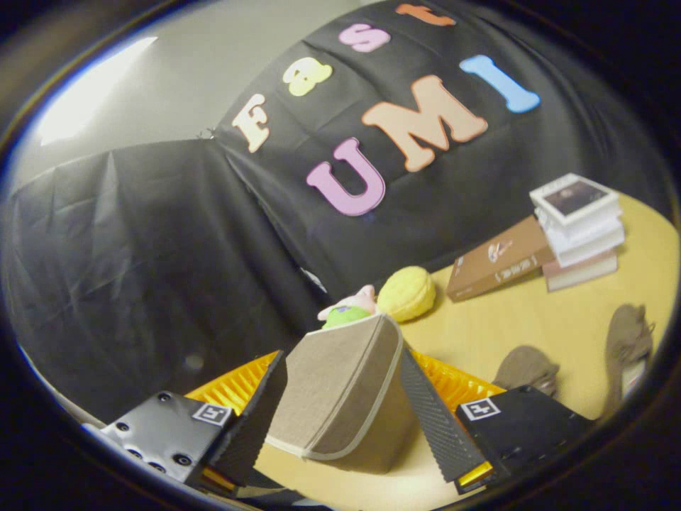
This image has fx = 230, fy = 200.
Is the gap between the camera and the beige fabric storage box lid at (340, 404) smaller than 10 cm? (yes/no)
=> No.
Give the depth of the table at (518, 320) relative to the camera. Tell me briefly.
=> Somewhere near 31.2 cm.
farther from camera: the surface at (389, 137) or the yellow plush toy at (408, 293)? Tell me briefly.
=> The surface at (389, 137) is more distant.
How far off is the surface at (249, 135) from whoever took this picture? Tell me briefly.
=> 107.3 cm from the camera.
